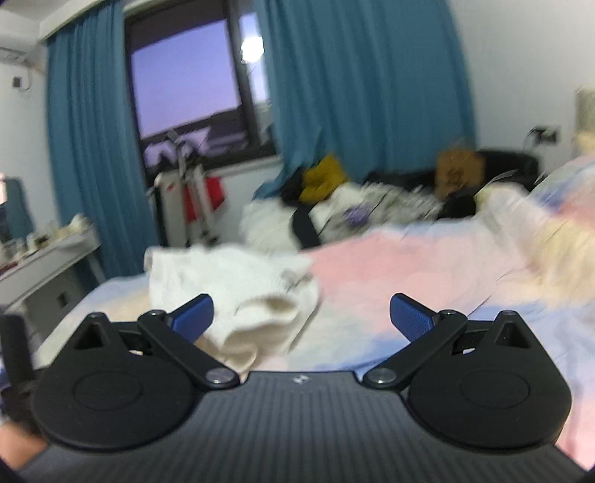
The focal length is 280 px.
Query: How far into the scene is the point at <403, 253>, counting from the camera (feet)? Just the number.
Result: 1.9
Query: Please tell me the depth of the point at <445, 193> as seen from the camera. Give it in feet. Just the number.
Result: 4.8
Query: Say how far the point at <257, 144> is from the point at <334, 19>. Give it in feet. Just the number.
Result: 3.4
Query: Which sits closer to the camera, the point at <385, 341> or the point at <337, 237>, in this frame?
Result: point at <385, 341>
